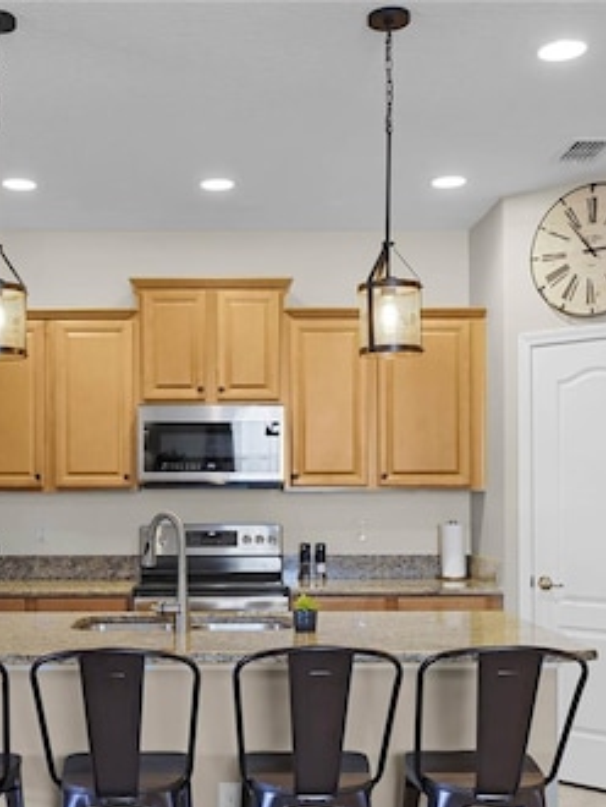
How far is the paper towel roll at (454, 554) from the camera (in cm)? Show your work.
Edges: (453, 520), (454, 581)
Physical span ≈ 32.6 cm
Apparent span = √((454 − 453)² + (581 − 520)²) = 61 px
Focal length ≈ 1070 px
Distance from the camera = focal length × physical span ÷ apparent span = 1070 × 32.6 ÷ 61 = 571.8 cm
